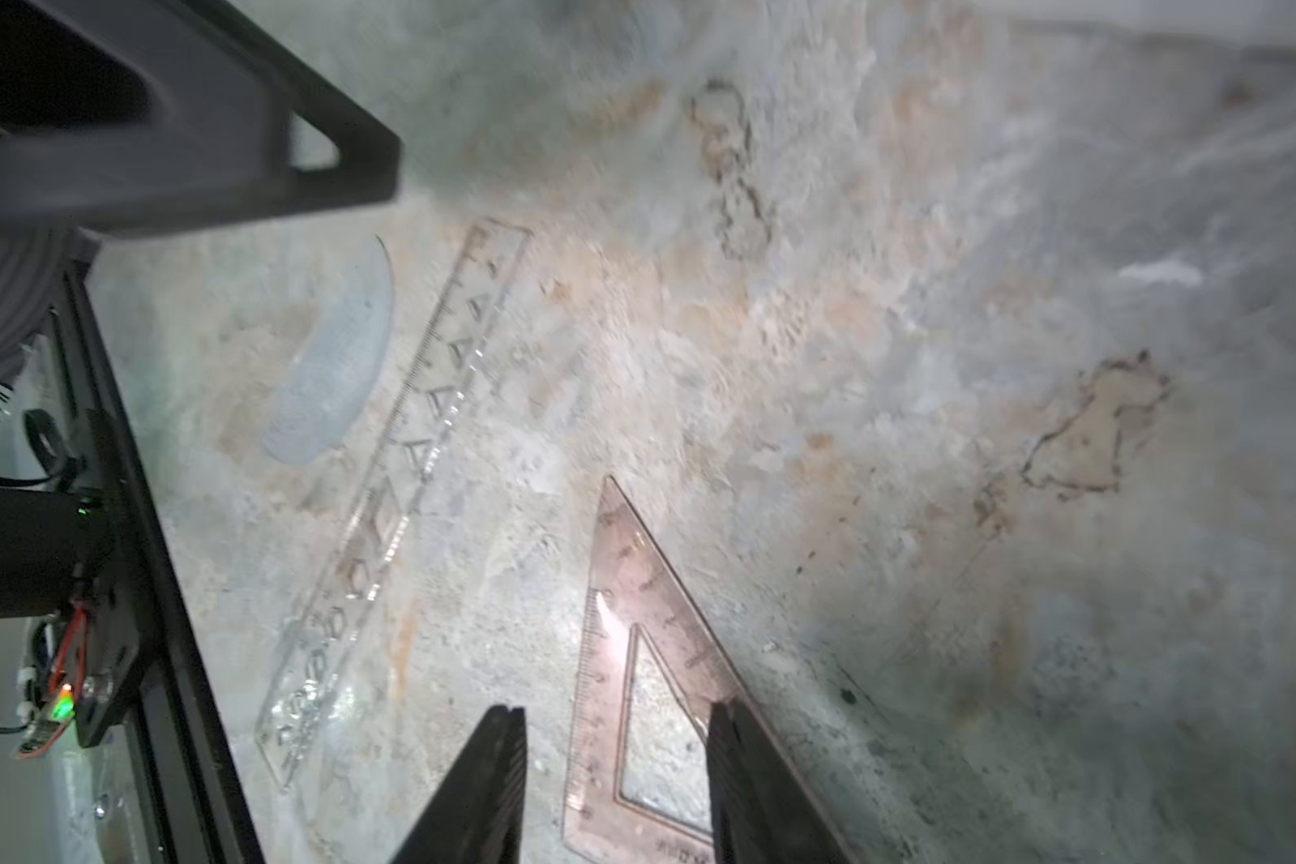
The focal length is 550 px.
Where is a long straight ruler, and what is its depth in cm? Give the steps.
Pixel: (318, 641)
Edge pixels: (266, 760), (508, 225)
Size in the image = sqrt((508 - 266)^2 + (760 - 225)^2) = 587 px
Actual size: about 20.6 cm
Depth = focal length * actual size / size in the image = 550 * 20.6 / 587 = 19.3 cm
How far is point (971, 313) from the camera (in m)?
0.109
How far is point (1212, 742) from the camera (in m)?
0.083
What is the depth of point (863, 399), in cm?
11.6
